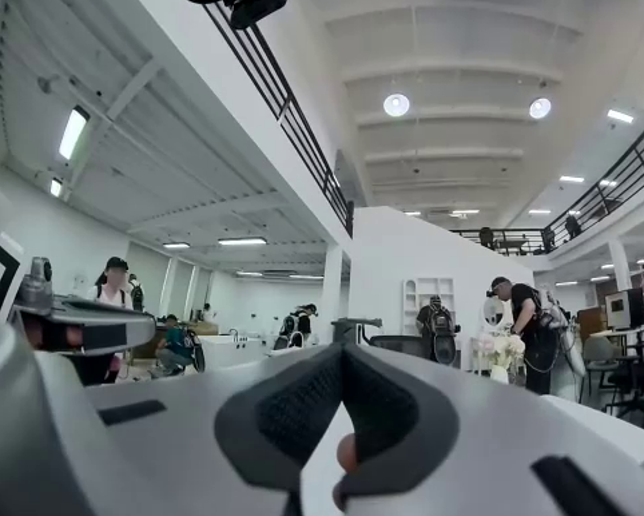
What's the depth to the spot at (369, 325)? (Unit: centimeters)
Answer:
294.9 cm.
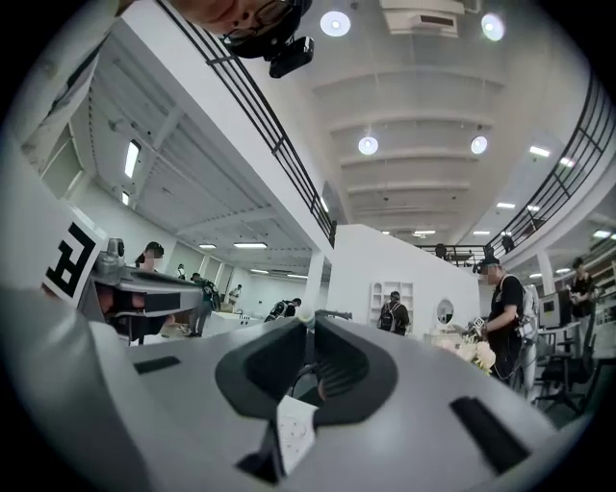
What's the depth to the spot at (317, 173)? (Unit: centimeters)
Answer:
414.6 cm.
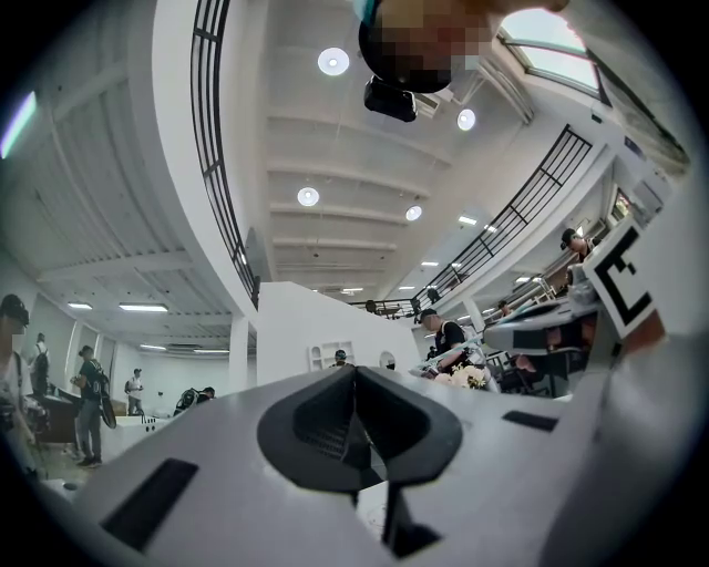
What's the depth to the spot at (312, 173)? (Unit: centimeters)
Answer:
444.6 cm.
